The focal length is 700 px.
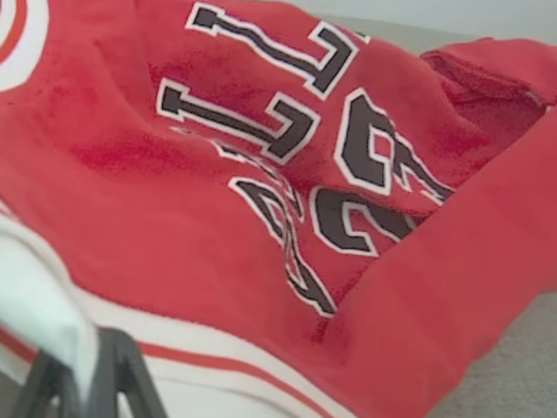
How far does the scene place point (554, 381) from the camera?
0.943 feet

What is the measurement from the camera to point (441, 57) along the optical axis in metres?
0.38

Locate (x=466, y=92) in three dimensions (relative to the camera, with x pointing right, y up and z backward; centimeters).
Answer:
(8.5, 5.3, -38.0)

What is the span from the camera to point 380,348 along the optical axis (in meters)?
0.24

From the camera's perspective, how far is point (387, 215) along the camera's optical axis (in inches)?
12.03

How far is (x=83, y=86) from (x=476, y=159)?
0.20m

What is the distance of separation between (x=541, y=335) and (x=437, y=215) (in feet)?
0.21

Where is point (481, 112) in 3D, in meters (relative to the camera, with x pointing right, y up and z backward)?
(0.093, 0.044, -0.384)

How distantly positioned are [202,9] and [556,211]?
161mm

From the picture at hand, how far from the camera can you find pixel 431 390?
239 mm

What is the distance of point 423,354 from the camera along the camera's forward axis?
245 mm

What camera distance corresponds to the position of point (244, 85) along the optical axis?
27.8 cm

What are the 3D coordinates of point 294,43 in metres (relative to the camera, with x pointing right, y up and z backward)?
(0.004, 0.062, -0.289)

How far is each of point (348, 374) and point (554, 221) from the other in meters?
0.13

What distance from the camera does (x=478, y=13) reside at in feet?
2.60

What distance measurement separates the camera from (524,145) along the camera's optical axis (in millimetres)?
334
